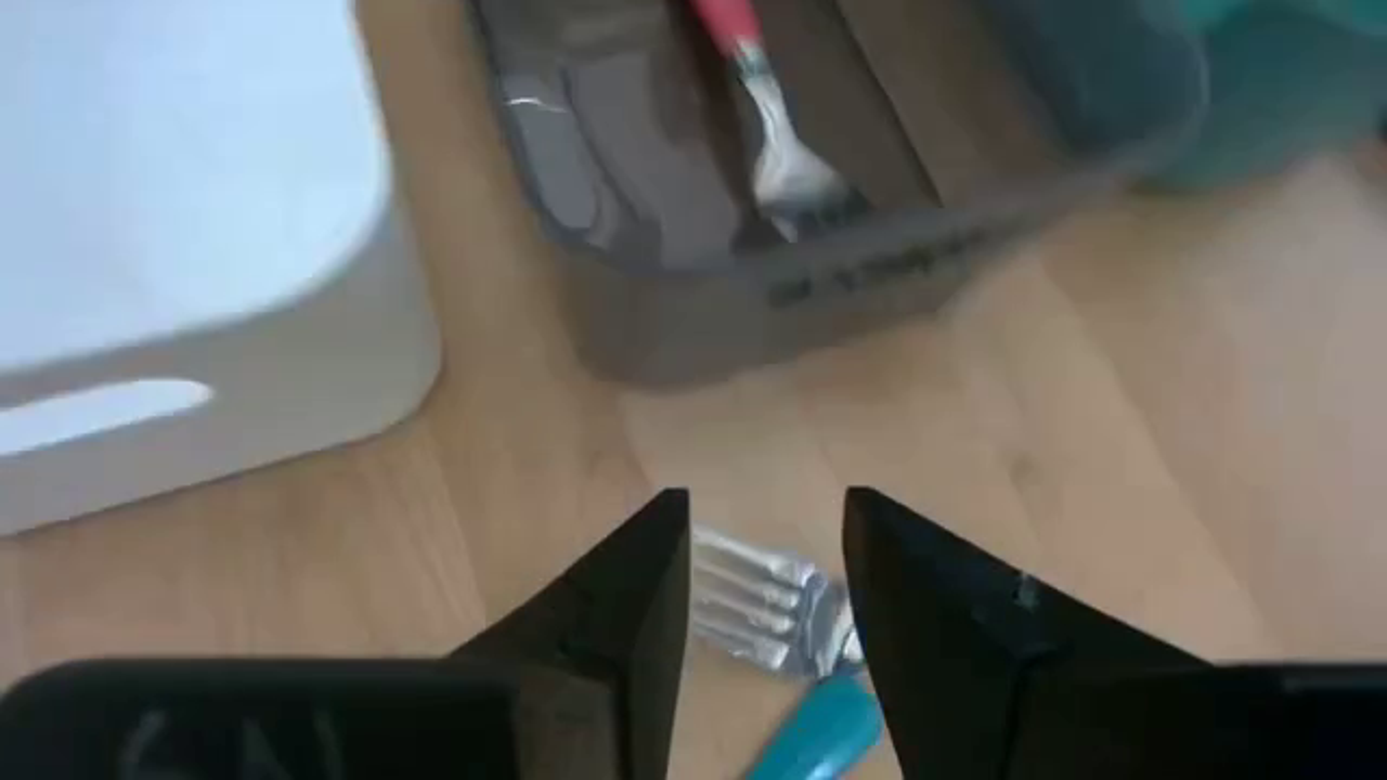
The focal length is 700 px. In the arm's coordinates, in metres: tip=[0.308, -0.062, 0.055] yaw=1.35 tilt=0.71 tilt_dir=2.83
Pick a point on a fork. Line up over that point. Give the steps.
Fork: pixel (772, 609)
Going straight down, the gripper lands at: (716, 562)
Offset right in the picture ≈ 0.013 m
Offset up in the picture ≈ -0.011 m
Picture right, in the arm's axes = (cos(yaw), sin(yaw)) = (cos(1.35), sin(1.35)) = (0.219, 0.976)
Picture up, in the arm's axes = (-sin(yaw), cos(yaw)) = (-0.976, 0.219)
Move = offset right · picture right + offset up · picture up = 0.013 · (0.219, 0.976) + (-0.011) · (-0.976, 0.219) = (0.014, 0.010) m
Target = tip + move = (0.308, -0.062) + (0.014, 0.010) = (0.322, -0.052) m
Length of the move = √(0.014² + 0.010²) = 0.017 m
Lined up before the move (within 0.02 m)? 0.017 < 0.02, so yes
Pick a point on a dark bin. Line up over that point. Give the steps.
Dark bin: pixel (1119, 109)
Going straight down, the gripper lands at: (716, 562)
Offset right in the picture ≈ 0.119 m
Offset up in the picture ≈ 0.132 m
Picture right, in the arm's axes = (cos(yaw), sin(yaw)) = (cos(1.35), sin(1.35)) = (0.219, 0.976)
Picture up, in the arm's axes = (-sin(yaw), cos(yaw)) = (-0.976, 0.219)
Move = offset right · picture right + offset up · picture up = 0.119 · (0.219, 0.976) + 0.132 · (-0.976, 0.219) = (-0.103, 0.145) m
Target = tip + move = (0.308, -0.062) + (-0.103, 0.145) = (0.205, 0.083) m
Length of the move = √((-0.103)² + 0.145²) = 0.178 m
Lined up before the move (within 0.02 m)? 0.178 ≥ 0.02, so no
